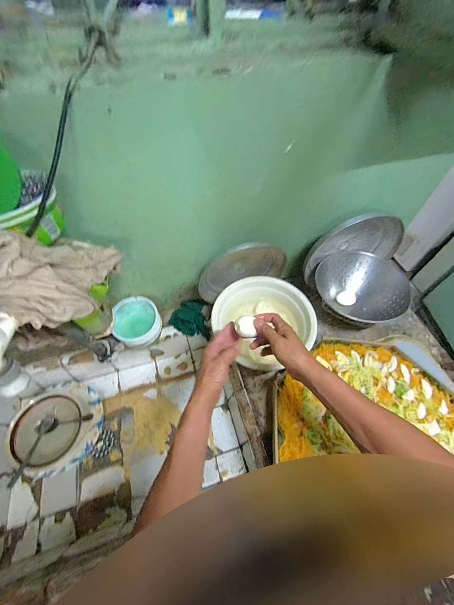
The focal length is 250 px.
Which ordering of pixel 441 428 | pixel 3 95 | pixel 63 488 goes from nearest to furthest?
pixel 3 95
pixel 441 428
pixel 63 488

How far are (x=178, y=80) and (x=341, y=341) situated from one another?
1.956ft

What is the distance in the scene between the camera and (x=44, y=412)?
2.092ft

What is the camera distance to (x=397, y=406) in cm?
53.8

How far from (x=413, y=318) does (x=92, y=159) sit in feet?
2.775

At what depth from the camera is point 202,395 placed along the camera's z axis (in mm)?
414

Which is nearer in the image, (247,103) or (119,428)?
(247,103)

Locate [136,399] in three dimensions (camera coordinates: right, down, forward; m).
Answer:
(-0.253, 0.272, 0.711)

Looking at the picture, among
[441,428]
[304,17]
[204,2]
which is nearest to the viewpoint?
[204,2]

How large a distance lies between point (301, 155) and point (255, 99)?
0.167m

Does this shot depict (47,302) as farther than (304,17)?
No

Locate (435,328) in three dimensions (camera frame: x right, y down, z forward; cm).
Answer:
(120.9, 15.0, 147.2)

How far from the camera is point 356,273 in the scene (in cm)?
73.9

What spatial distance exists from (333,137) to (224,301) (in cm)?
41.4

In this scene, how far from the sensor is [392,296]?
679 millimetres

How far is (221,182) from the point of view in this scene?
47.1 centimetres

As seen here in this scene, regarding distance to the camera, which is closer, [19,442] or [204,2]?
[204,2]

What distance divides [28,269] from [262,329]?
35.6cm

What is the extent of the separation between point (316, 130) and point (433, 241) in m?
1.395

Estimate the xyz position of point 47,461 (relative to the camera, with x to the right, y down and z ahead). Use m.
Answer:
(-0.429, 0.379, 0.605)

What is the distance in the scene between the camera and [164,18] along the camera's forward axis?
343 millimetres

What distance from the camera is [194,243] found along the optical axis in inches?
22.29

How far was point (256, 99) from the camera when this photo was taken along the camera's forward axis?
1.221 feet
